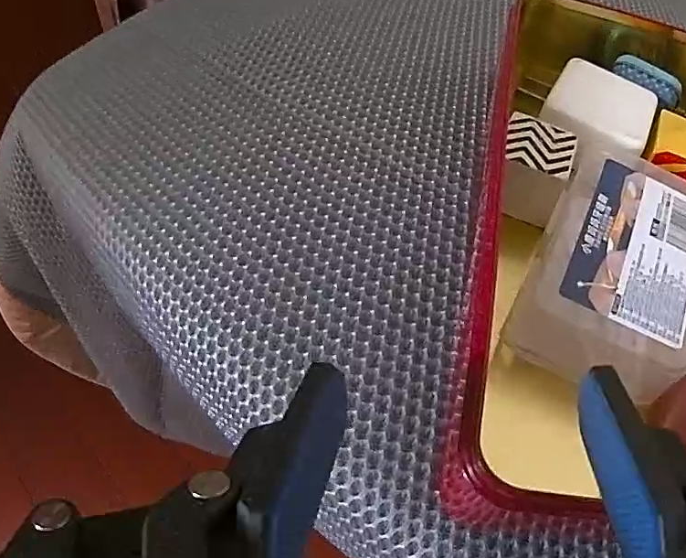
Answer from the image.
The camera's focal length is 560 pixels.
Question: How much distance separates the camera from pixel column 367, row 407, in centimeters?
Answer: Approximately 19 cm.

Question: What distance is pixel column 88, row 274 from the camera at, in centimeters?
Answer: Approximately 33 cm.

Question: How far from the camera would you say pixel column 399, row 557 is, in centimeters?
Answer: Approximately 17 cm.

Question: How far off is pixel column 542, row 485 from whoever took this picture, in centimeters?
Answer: Approximately 17 cm.

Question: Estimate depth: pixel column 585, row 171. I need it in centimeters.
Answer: Approximately 19 cm.

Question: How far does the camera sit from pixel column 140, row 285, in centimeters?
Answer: Approximately 23 cm.

